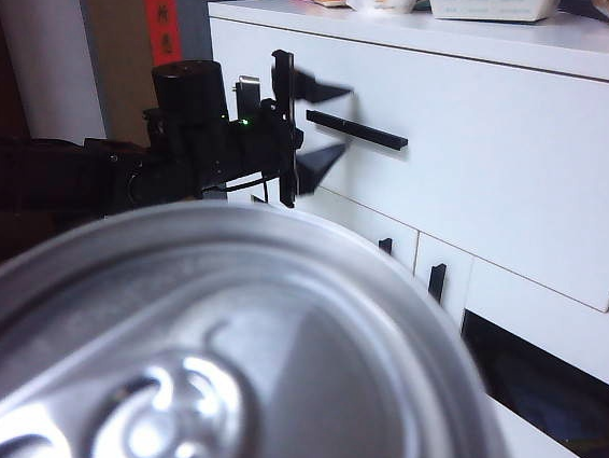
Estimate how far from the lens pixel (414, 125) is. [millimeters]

516 mm.

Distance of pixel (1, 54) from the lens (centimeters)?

190.2 cm.

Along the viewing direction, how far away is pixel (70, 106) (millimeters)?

2041 mm.

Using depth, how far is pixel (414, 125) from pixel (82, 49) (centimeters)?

174.5 cm.

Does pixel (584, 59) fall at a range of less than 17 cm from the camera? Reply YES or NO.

NO.

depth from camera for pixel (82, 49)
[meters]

1.863 m.

